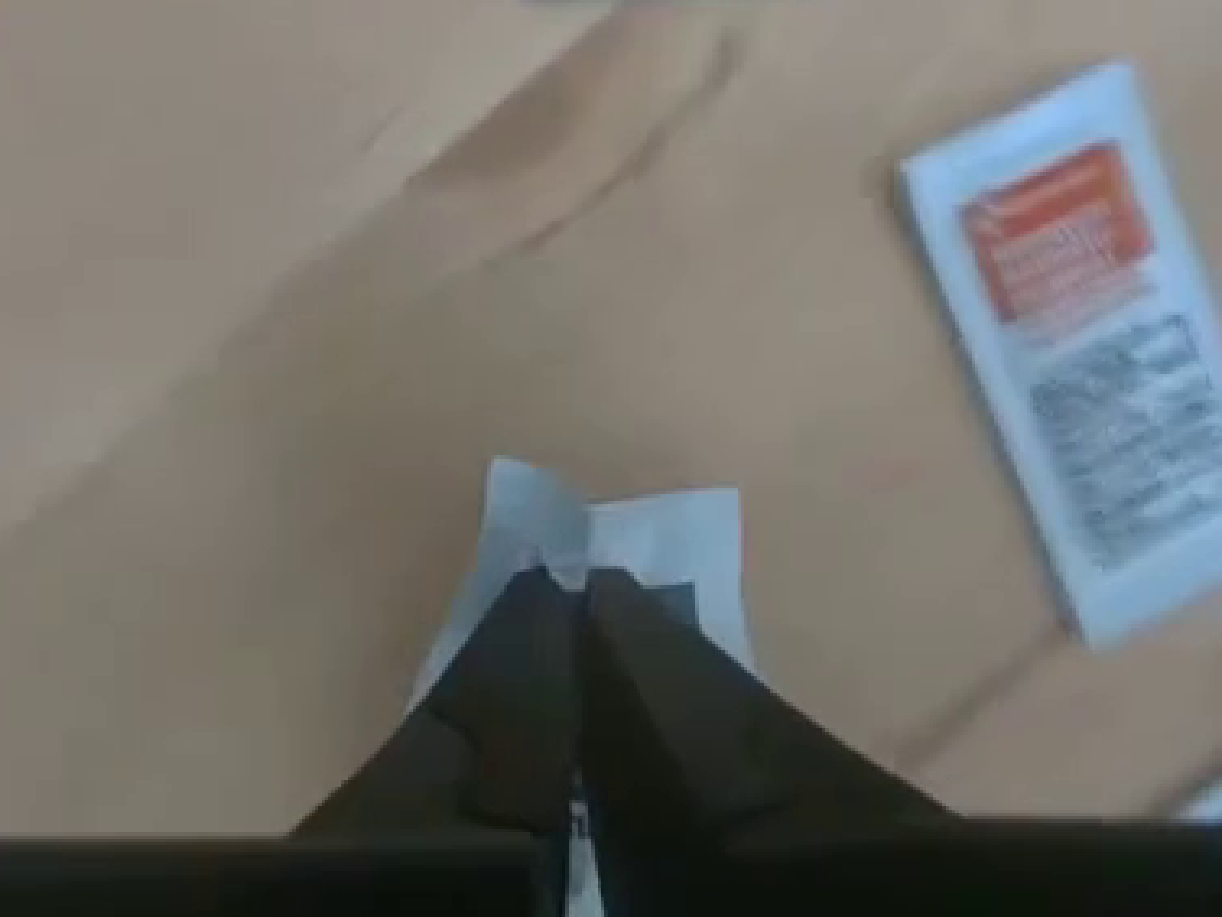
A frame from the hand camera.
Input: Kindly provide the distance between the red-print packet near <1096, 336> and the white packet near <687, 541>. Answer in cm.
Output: 5 cm
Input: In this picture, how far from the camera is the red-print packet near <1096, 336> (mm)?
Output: 123 mm
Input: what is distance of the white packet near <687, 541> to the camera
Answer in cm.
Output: 12 cm
